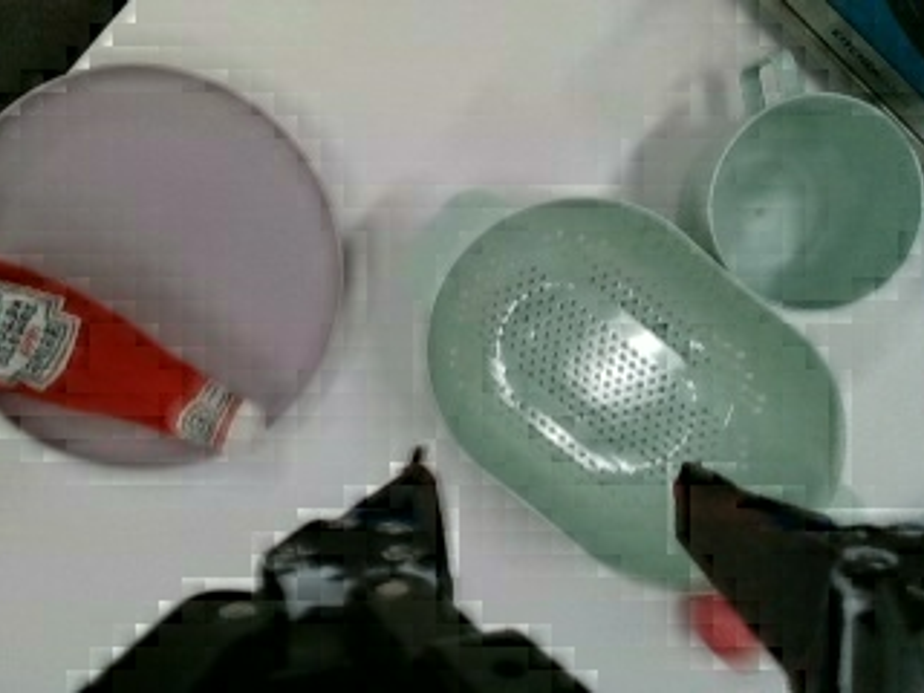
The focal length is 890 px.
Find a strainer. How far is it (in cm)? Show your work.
Location: (633, 376)
Opposite edges: (535, 506), (729, 277)
Apparent span = sqrt((729 - 535)**2 + (506 - 277)**2) = 300 px
Physical span ~ 17.1 cm
Depth = focal length * physical span / apparent span = 890 * 17.1 / 300 = 50.7 cm
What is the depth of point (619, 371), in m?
0.529
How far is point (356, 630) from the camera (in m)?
0.105
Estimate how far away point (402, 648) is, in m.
0.093
